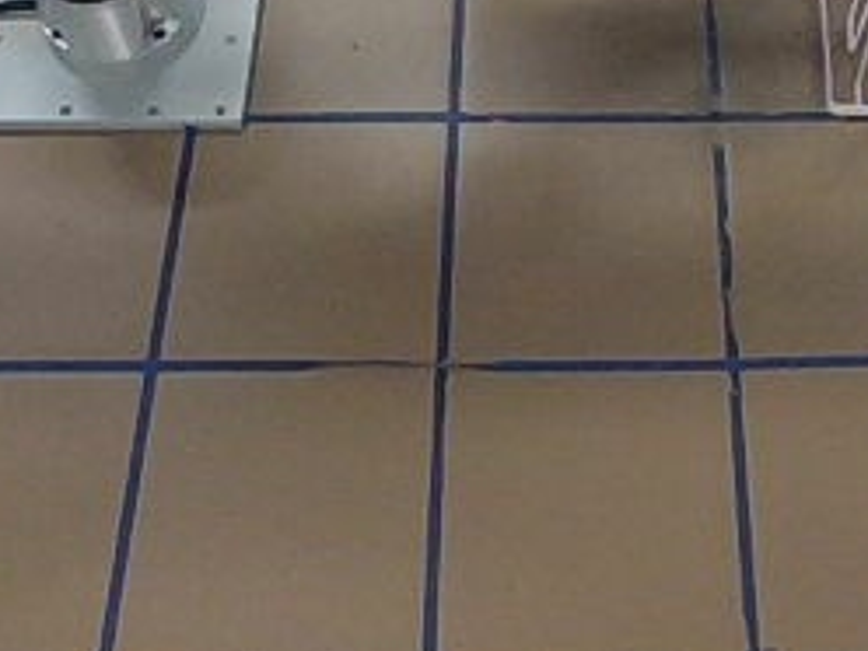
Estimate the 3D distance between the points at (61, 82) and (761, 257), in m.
0.66
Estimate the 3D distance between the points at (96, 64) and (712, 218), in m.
0.58
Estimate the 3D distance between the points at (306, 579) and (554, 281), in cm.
30.9
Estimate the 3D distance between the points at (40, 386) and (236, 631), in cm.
26.7
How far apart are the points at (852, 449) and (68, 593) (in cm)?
61.2
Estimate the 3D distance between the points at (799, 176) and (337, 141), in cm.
41.7
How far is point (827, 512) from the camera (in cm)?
99.8
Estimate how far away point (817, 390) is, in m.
1.05
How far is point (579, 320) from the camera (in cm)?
108.4
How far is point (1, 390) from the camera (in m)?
1.05
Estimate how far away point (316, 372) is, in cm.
106.0
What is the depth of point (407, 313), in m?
1.08
